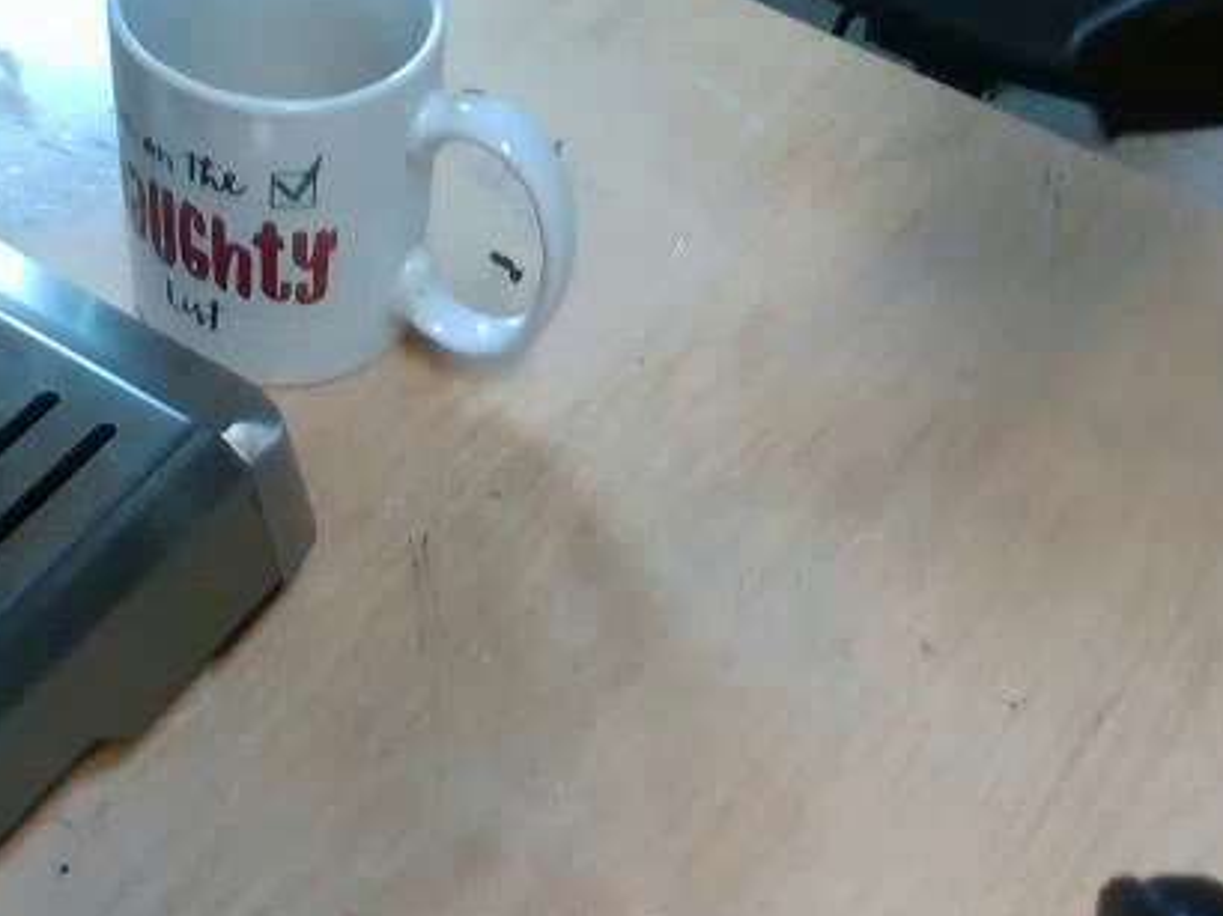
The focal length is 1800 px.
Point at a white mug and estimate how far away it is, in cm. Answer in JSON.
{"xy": [278, 37], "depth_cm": 47.9}
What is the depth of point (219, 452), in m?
0.399
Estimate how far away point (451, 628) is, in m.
0.446
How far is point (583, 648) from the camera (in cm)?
44.7
